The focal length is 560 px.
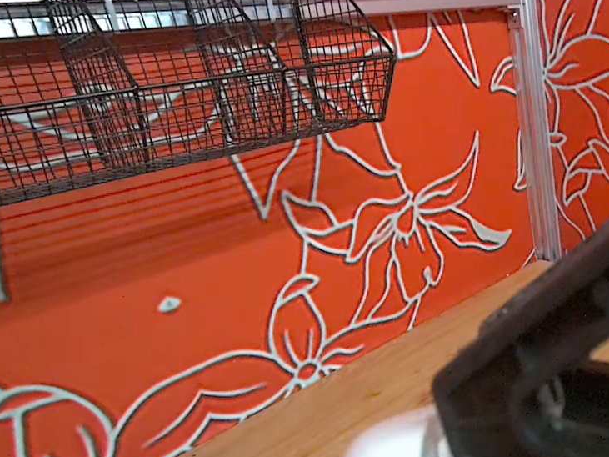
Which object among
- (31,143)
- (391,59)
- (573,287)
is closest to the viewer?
(573,287)

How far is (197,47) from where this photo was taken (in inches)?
25.36

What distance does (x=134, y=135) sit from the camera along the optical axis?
2.043ft

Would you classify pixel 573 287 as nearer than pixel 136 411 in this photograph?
Yes

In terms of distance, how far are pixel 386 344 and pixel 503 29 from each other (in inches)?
19.11

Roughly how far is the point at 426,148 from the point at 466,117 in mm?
86

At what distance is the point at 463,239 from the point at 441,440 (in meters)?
0.781

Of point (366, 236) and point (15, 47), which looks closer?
point (15, 47)

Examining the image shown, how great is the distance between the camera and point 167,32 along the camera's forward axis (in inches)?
24.78

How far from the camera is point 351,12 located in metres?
0.695

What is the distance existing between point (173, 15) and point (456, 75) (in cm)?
38.1

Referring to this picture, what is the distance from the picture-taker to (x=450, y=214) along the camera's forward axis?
2.710 ft

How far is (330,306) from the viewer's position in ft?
2.439

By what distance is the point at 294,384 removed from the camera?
2.384ft

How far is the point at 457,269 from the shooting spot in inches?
33.00

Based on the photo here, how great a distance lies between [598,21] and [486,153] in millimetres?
242

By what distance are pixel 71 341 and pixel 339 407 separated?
0.252 meters

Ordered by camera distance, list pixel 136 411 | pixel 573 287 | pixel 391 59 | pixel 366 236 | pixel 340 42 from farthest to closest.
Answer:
pixel 366 236
pixel 340 42
pixel 136 411
pixel 391 59
pixel 573 287

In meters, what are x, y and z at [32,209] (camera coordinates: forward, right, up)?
(0.610, -0.218, 0.011)

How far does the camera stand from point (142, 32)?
0.620m

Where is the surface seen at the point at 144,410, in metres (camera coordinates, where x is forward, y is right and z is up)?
(0.656, -0.151, -0.177)

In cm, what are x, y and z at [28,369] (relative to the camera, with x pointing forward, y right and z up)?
(61.3, -22.9, -12.2)

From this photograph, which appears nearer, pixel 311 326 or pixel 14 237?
pixel 14 237
